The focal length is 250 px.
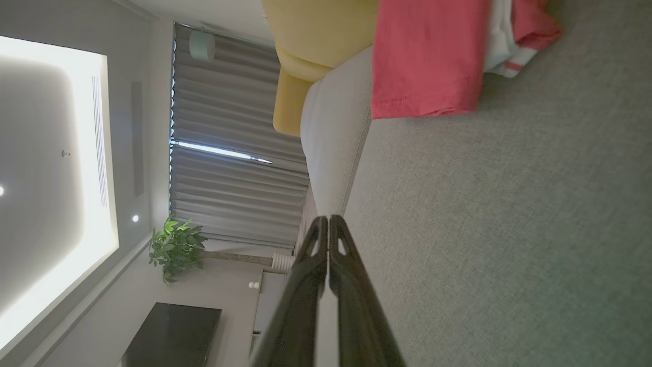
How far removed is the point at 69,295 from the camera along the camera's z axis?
2.416m

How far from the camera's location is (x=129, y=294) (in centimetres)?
280.9

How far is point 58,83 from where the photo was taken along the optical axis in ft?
6.689

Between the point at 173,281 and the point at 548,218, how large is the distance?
375.1cm

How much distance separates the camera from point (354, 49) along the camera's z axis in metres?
0.811

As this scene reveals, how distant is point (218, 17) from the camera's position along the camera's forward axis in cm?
221.4

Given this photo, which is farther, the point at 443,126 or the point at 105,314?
the point at 105,314

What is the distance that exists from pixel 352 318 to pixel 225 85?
3779 millimetres

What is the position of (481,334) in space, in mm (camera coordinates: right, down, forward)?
(88, 74, 139)

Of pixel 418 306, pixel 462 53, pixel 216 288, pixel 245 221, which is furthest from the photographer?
pixel 245 221

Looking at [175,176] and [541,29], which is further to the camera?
[175,176]

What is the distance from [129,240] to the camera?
3.350m

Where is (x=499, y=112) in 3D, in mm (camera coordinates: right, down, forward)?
(105, -56, 150)

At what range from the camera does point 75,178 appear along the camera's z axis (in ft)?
8.120

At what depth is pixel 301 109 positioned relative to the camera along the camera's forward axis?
8.628ft

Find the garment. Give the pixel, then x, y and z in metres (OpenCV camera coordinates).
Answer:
(428, 56), at (0.071, -0.103, 0.173)

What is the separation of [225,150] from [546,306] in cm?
386.6

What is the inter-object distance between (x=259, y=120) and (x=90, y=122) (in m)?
1.812
